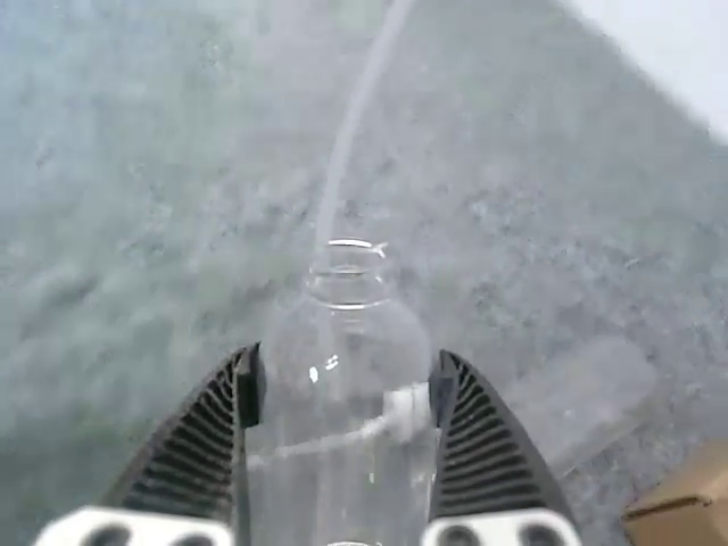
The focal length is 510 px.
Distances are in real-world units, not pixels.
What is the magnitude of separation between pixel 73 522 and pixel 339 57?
31.6cm

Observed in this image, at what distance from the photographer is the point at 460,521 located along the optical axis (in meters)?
0.077

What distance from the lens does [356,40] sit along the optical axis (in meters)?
0.346

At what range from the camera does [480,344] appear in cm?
24.9

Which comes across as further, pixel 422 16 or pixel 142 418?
pixel 422 16

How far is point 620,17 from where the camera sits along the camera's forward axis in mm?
407

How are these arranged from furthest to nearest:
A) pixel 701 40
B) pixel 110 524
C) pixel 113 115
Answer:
pixel 701 40 > pixel 113 115 > pixel 110 524

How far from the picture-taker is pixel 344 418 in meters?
0.197

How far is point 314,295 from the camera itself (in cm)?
23.4

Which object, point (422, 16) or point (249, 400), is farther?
point (422, 16)

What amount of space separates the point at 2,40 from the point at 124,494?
32.1 cm

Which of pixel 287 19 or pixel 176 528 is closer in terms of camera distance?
pixel 176 528

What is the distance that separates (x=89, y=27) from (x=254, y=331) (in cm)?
22.5

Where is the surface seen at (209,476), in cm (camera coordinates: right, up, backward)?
(-2.8, -3.5, -8.8)

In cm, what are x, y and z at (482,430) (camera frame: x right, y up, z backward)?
(2.1, -3.1, -10.1)

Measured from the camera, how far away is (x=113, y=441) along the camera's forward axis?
0.652 ft

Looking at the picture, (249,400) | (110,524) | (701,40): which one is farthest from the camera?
(701,40)

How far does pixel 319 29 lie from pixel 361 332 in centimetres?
22.9

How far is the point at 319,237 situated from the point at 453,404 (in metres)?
0.162

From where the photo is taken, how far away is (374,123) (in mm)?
309

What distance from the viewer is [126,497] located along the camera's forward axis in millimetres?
79

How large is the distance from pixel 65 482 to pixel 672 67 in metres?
0.474

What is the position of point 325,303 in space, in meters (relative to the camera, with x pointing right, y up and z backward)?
(-0.022, -0.013, -0.230)
